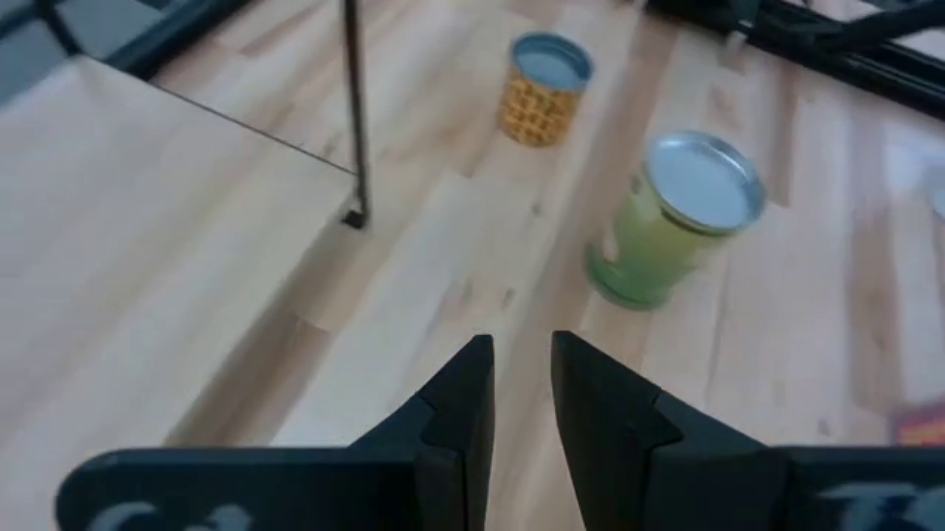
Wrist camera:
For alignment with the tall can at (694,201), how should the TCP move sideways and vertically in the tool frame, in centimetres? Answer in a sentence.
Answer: Getting the TCP in line with the tall can at (694,201) takes 10.2 cm right and 0.5 cm up.
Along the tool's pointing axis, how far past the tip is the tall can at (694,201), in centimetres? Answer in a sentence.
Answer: The axial distance from the jaws to the tall can at (694,201) is 14.8 cm.
